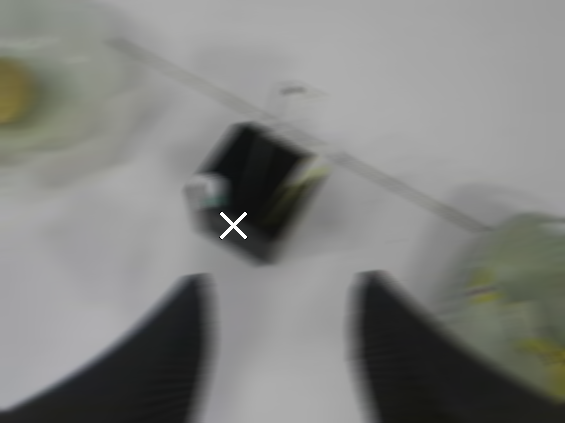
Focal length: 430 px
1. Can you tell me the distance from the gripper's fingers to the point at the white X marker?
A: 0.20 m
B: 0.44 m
A
